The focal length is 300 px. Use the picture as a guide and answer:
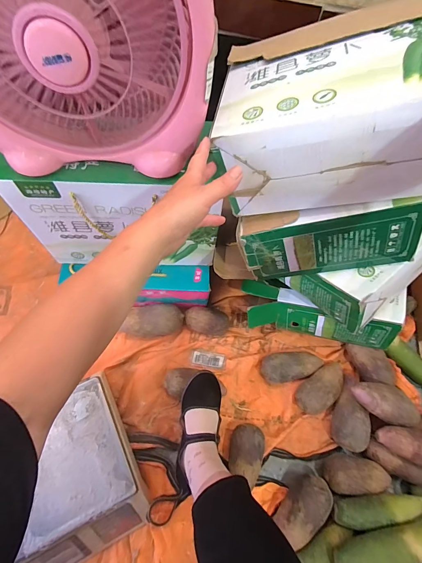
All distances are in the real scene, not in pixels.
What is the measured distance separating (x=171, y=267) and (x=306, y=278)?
0.970 feet

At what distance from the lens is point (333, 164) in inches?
14.94

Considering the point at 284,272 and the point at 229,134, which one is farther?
the point at 284,272

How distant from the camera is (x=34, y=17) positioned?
10.83 inches

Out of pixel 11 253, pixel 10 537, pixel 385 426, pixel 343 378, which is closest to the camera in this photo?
pixel 10 537

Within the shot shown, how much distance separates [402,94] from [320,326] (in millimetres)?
493

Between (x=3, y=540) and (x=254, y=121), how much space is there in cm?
44.5

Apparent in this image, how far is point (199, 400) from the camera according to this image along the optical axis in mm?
642

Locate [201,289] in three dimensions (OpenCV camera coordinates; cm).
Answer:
(-2.1, 1.9, 68.0)

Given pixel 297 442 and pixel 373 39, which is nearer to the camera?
pixel 373 39

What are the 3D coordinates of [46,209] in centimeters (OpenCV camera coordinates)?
(-27.8, -12.2, 50.0)

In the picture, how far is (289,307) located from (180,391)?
313 mm

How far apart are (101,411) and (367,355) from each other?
0.622 metres

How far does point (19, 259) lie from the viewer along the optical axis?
82.3 centimetres

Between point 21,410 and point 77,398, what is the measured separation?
441 millimetres

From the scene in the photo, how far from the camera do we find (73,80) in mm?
317

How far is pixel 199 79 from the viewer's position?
346 mm

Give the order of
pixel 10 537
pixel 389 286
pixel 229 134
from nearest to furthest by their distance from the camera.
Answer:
1. pixel 10 537
2. pixel 229 134
3. pixel 389 286

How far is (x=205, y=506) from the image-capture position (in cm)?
44.5

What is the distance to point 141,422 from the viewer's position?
0.662 meters

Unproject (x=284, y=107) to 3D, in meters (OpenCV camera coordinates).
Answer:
(0.091, -0.216, 0.368)

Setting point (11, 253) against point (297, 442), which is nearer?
point (297, 442)

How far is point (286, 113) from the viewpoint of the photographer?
36.2cm
